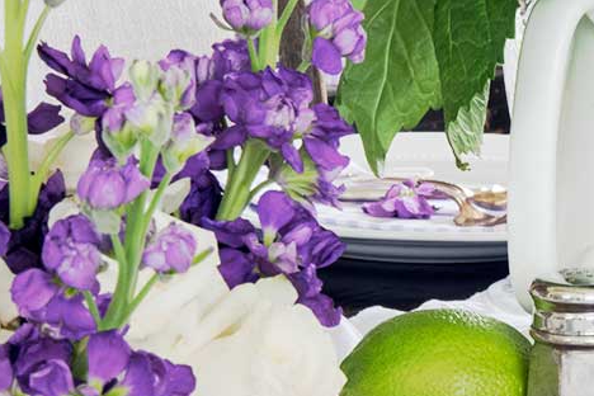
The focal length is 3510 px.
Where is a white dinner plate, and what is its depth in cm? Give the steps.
Location: (429, 227)
Edges: (344, 243), (507, 166)
Span in the image = √((507 − 344)² + (243 − 166)²) = 180 px
Actual span ≈ 8.6 cm
Depth = focal length × actual span / span in the image = 3510 × 8.6 / 180 = 167.7 cm
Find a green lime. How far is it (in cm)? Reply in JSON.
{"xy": [438, 392], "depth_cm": 133.3}
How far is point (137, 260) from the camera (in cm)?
100.3
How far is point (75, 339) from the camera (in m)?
0.999
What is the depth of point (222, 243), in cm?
105.8
